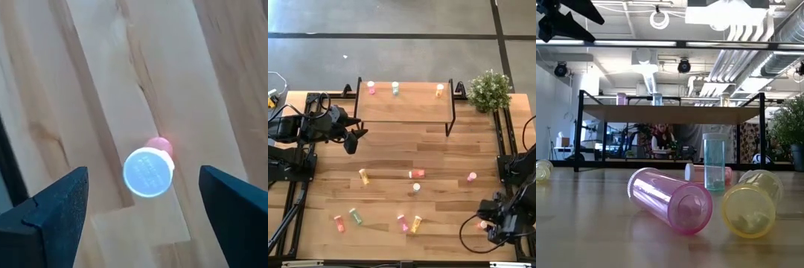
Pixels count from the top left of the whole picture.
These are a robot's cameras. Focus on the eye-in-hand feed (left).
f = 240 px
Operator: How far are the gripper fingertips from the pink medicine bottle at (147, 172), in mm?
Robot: 18 millimetres.
